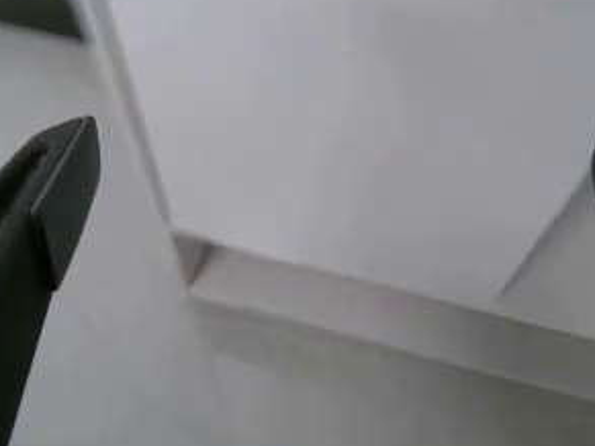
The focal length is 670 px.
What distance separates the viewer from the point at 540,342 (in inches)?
25.73

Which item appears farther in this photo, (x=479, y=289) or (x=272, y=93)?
(x=479, y=289)

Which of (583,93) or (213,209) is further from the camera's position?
(213,209)

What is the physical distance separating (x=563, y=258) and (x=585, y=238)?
0.092 feet

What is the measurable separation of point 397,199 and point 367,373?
279 mm

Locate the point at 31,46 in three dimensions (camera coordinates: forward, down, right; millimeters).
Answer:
(802, -216, -323)

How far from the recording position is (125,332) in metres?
0.673

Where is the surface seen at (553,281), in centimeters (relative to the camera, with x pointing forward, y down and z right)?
(54.0, 4.6, 20.6)

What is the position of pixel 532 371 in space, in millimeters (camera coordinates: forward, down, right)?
(650, 141, 226)

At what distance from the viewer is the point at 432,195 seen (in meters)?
0.413

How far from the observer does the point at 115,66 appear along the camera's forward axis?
0.370 meters

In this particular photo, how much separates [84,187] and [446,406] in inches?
22.92

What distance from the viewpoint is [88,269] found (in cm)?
69.6

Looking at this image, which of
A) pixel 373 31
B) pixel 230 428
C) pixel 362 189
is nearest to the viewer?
pixel 373 31

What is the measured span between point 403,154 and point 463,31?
10.2cm

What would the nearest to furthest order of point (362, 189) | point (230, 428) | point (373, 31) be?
1. point (373, 31)
2. point (362, 189)
3. point (230, 428)

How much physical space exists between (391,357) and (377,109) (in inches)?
14.36

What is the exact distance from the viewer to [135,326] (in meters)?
0.675

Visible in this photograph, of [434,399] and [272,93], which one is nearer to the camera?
[272,93]

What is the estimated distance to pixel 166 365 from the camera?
66.1 cm

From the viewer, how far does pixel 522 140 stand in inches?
13.71

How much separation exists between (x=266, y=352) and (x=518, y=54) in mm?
439

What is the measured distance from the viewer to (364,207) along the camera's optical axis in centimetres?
44.4
